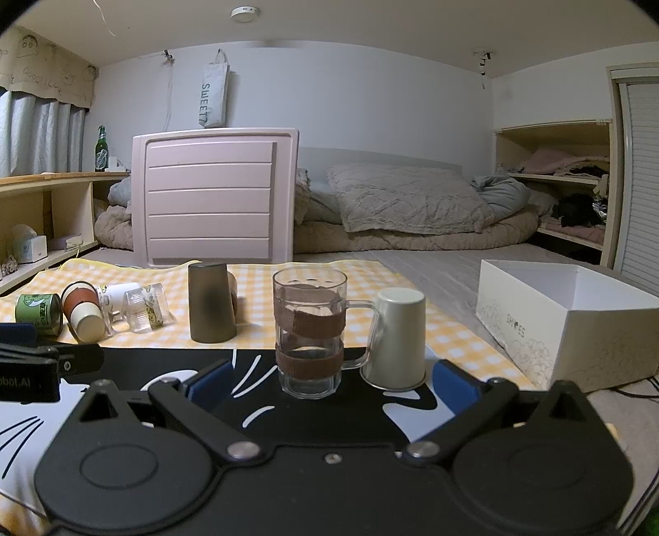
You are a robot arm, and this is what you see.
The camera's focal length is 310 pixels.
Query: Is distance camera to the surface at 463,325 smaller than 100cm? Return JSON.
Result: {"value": true}
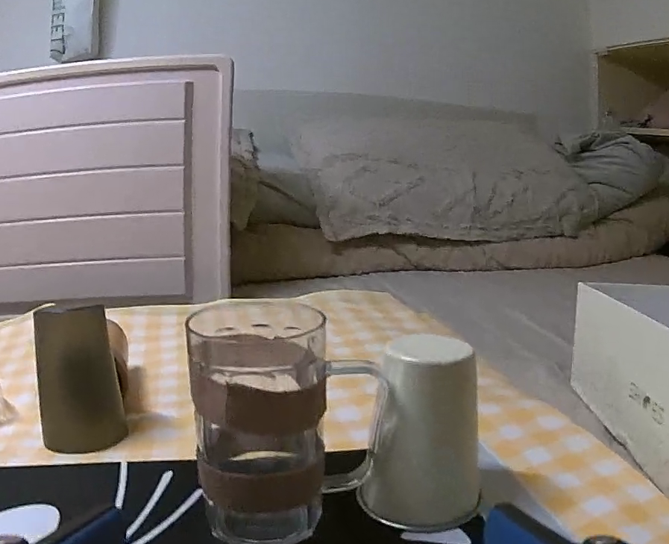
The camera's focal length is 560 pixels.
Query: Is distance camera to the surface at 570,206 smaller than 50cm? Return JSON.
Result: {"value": false}
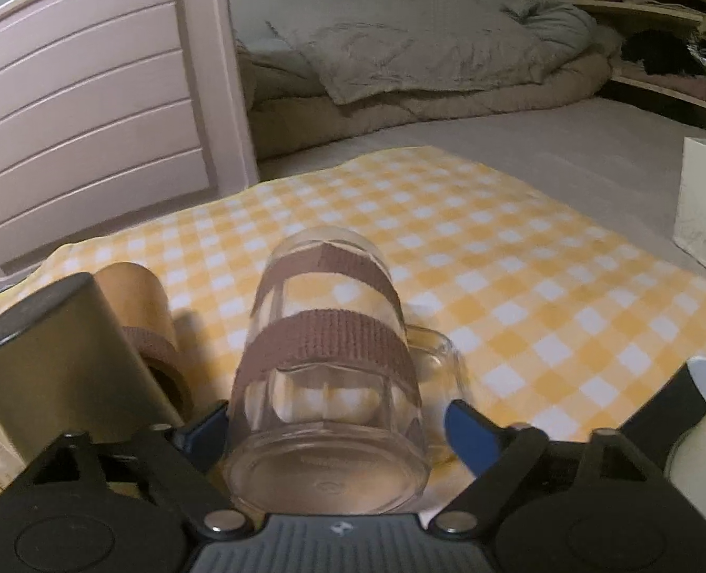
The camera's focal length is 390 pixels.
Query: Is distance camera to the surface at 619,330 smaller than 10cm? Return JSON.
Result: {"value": false}
